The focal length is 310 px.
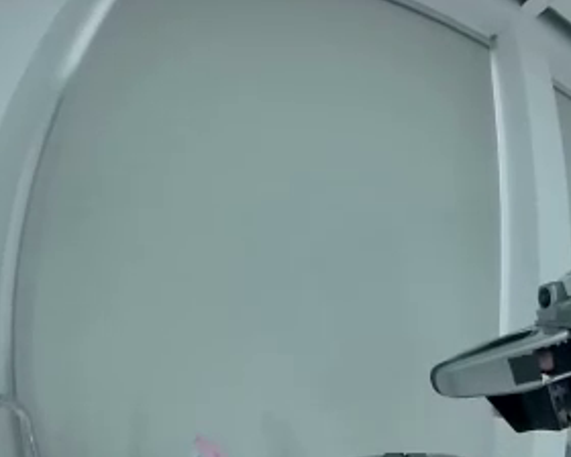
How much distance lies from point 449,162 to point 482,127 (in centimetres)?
27.4

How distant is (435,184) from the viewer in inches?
39.02

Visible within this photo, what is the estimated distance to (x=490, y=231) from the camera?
970 mm

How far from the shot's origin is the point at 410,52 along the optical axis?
3.748ft

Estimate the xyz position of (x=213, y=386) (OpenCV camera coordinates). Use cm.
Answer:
(-21.0, 39.7, 76.6)

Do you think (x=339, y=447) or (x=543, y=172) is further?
(x=543, y=172)

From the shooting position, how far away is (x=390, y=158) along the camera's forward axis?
99.7cm

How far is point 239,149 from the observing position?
95.1cm

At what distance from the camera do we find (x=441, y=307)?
2.869ft

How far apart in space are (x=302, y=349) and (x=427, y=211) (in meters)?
0.60

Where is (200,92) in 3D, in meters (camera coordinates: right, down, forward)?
(-0.269, -0.414, 0.991)

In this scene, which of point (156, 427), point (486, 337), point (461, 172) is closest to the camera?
point (156, 427)

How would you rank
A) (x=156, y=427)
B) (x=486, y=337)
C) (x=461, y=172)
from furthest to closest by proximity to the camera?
(x=461, y=172) → (x=486, y=337) → (x=156, y=427)

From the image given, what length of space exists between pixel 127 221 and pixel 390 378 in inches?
34.03

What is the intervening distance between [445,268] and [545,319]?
81.6 cm

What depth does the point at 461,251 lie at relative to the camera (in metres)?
0.93

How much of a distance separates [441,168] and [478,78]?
0.56 metres

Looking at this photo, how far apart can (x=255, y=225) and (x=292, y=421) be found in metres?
0.55

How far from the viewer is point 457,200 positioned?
3.235 feet

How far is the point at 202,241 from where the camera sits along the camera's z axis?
0.87 m

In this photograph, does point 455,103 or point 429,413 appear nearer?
point 429,413

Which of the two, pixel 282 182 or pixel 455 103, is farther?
pixel 455 103

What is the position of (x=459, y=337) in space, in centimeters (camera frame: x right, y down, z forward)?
(56.0, 34.8, 85.0)
